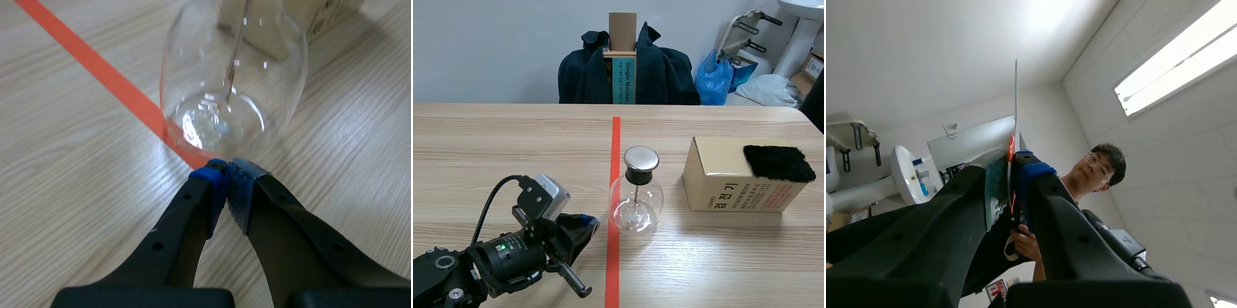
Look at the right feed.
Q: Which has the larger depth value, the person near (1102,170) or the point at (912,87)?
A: The point at (912,87)
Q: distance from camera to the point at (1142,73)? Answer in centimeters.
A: About 158 centimeters
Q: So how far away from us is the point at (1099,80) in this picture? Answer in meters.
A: About 1.99 meters
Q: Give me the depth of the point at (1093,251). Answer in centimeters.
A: About 6 centimeters
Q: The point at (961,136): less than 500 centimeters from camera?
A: Yes
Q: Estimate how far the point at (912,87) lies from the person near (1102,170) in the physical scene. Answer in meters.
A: About 1.42 meters
